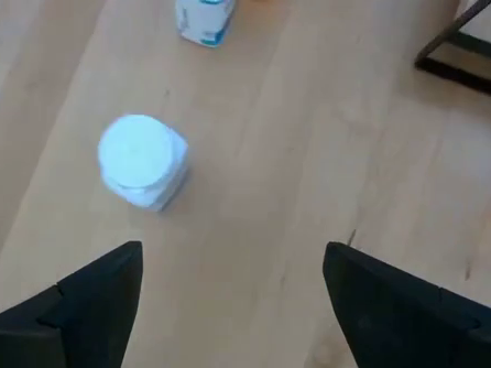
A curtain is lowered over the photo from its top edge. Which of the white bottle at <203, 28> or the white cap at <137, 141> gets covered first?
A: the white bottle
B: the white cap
A: the white bottle
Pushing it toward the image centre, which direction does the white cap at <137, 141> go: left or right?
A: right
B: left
A: right
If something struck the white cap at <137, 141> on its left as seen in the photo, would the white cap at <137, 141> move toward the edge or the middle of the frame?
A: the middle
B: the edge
A: the middle
